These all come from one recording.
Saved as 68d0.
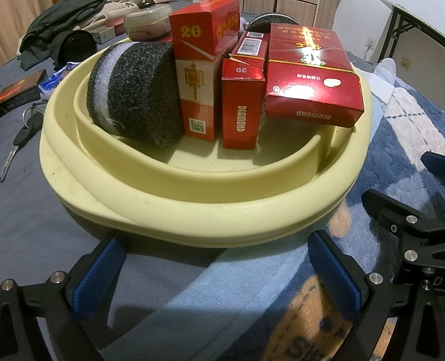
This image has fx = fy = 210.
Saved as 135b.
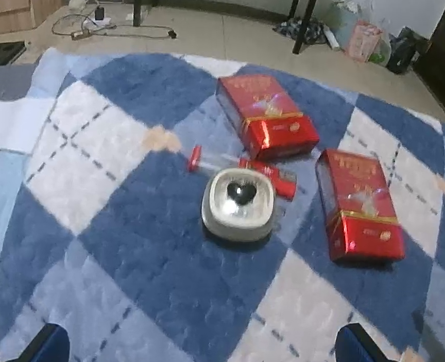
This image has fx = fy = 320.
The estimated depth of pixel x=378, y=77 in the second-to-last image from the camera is 20.8 centimeters.
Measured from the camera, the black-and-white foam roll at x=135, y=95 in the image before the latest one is 9.4 centimeters away.
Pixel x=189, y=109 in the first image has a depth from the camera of 12.6 centimeters.
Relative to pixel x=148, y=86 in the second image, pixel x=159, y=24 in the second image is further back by 119.3 centimeters.
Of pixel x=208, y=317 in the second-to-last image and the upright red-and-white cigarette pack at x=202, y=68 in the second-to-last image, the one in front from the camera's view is pixel x=208, y=317 in the second-to-last image.
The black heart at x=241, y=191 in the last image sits 19.6 centimeters from the camera.
